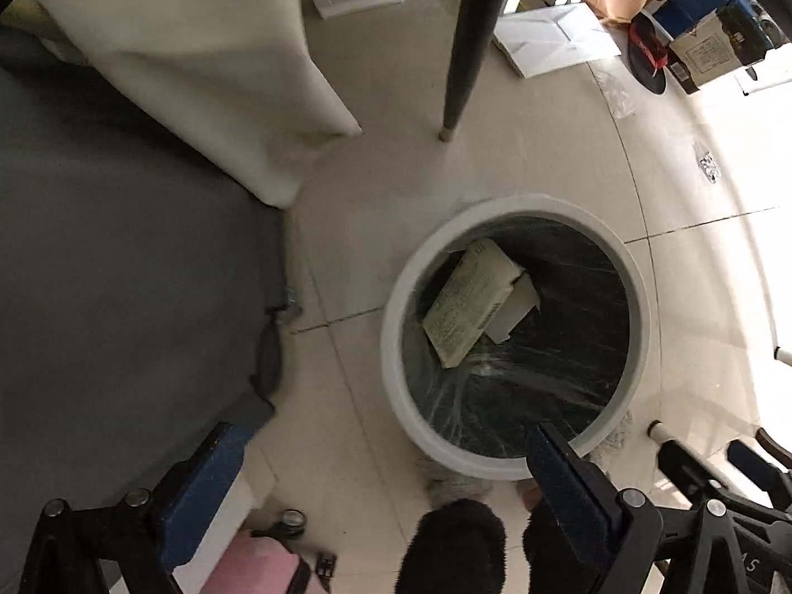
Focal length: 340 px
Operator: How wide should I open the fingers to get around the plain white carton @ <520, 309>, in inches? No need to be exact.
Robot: About 5 in, judging by the image.
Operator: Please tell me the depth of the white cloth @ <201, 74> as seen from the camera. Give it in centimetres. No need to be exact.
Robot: About 15 cm.
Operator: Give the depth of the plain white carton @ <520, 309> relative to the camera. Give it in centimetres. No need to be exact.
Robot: Depth: 40 cm.
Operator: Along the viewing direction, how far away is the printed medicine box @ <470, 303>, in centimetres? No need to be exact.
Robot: Around 35 cm.
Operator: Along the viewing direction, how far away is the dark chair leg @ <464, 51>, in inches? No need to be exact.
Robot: 8 in from the camera.
